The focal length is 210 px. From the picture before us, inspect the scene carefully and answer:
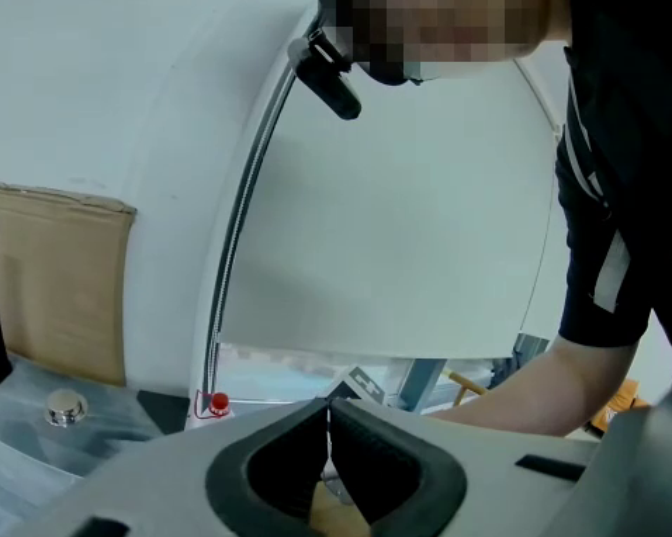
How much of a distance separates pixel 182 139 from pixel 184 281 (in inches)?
6.06

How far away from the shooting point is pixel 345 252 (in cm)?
52.4

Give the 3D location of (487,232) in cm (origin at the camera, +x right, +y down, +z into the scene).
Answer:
(60.6, -15.8, 76.6)

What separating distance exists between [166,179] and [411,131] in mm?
628

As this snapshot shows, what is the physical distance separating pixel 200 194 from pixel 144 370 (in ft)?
0.73

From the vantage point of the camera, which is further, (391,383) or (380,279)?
(391,383)

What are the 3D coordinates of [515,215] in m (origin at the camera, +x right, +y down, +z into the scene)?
(0.859, -0.277, 0.861)

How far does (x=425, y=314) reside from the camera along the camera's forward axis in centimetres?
67.4

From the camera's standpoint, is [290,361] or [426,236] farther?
[290,361]

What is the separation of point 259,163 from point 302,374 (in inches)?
29.74

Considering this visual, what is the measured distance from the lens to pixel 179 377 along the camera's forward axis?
0.21 metres

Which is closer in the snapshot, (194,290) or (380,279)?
(194,290)

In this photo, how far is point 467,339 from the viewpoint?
809 millimetres

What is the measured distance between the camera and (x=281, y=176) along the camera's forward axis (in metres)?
0.43

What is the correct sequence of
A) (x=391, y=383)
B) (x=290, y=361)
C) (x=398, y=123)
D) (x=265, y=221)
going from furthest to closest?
1. (x=391, y=383)
2. (x=290, y=361)
3. (x=398, y=123)
4. (x=265, y=221)

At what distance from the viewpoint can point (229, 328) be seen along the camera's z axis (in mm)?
429

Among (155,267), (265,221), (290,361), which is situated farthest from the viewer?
(290,361)

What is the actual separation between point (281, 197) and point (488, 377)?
1759mm

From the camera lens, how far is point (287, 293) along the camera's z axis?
0.48 m

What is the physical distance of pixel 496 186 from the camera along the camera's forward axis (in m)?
0.77

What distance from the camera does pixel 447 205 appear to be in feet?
2.15

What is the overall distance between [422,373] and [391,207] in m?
0.76

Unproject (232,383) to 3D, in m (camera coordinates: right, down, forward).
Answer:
(-0.373, 0.408, 0.643)
